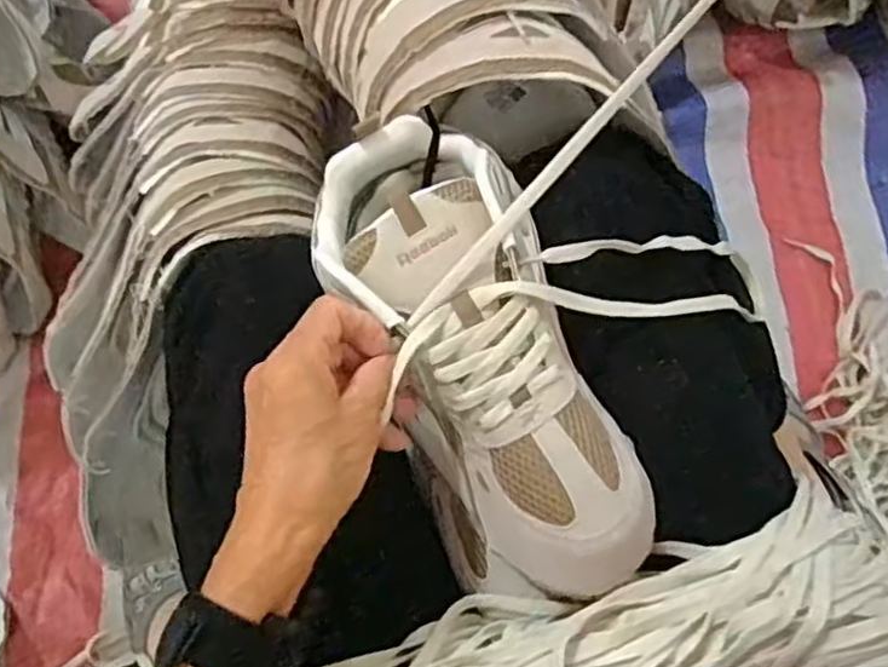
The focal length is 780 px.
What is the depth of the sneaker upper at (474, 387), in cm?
41.4
